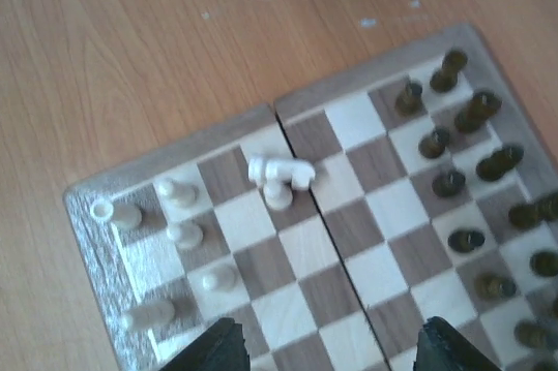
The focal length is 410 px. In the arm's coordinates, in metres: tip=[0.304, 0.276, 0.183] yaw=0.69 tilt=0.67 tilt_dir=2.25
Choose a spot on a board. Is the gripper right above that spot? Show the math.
Board: pixel (344, 273)
Spot straight below the gripper: (329, 307)
Offset right in the picture ~ 0.009 m
Offset up in the picture ~ 0.020 m
Picture right, in the arm's axes = (cos(yaw), sin(yaw)) = (cos(0.69), sin(0.69)) = (0.771, 0.637)
Picture up, in the arm's axes = (-sin(yaw), cos(yaw)) = (-0.637, 0.771)
Move = offset right * picture right + offset up * picture up = 0.009 * (0.771, 0.637) + 0.020 * (-0.637, 0.771) = (-0.006, 0.021) m
New position = tip + move = (0.304, 0.276) + (-0.006, 0.021) = (0.298, 0.297) m
Length of the move = sqrt((-0.006)**2 + 0.021**2) = 0.022 m
Lined up (within 0.02 m)? 0.022 >= 0.02, so no
